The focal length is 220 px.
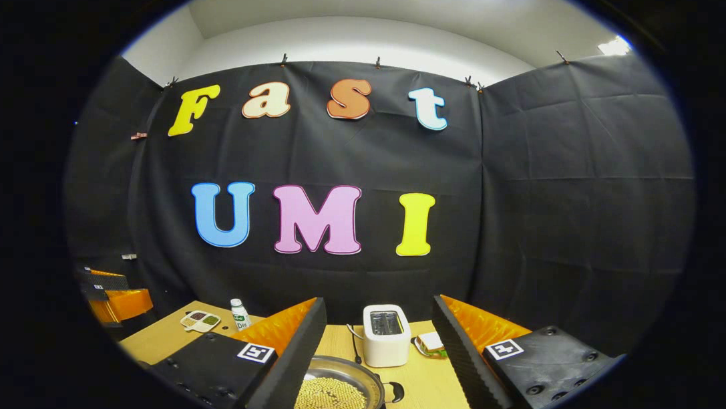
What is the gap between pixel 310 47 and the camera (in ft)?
3.375

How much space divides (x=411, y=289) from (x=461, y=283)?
0.296 meters

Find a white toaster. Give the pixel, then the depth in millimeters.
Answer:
(385,335), 460 millimeters

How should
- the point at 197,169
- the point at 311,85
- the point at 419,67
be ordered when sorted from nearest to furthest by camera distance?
the point at 197,169, the point at 311,85, the point at 419,67

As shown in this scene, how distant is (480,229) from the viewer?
3.366 feet

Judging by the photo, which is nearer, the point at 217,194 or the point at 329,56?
the point at 217,194

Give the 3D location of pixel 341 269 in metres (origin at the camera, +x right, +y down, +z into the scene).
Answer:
(-0.097, 0.325, 0.912)

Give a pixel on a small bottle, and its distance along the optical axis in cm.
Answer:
(240, 313), 53.7 cm

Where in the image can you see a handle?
(395, 393)

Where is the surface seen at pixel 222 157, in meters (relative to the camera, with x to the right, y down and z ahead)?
(-0.653, -0.243, 0.823)

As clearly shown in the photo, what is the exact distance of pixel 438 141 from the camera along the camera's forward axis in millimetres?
1022

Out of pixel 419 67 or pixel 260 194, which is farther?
pixel 419 67

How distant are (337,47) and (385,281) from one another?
162.3cm

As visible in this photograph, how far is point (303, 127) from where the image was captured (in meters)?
0.922

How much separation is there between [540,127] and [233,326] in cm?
171.7

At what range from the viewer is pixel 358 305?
90.5cm

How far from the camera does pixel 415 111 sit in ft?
3.349

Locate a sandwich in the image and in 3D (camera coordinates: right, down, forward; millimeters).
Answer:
(432, 345), at (200, 488, 496)

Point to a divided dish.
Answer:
[200,319]

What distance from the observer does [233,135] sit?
83.5cm

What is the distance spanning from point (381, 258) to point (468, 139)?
86.1 centimetres

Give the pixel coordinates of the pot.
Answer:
(332, 395)

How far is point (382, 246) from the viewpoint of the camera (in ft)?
3.079
